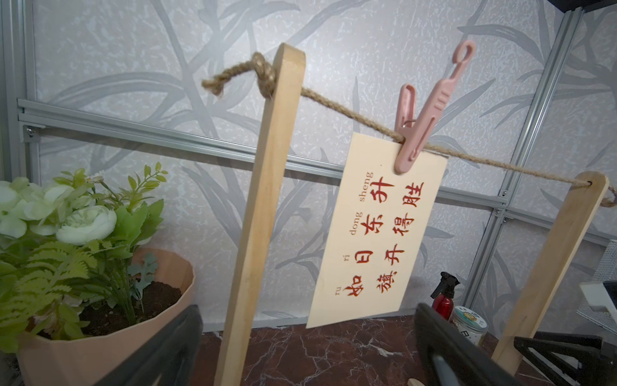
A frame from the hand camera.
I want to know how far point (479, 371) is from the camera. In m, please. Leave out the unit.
0.060

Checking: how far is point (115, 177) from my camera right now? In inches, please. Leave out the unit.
15.4

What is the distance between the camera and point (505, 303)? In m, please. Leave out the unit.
0.728

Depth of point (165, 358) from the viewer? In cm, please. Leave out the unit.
7.2

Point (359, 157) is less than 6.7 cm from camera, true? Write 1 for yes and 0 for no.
0

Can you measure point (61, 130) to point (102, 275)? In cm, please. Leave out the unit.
25.5

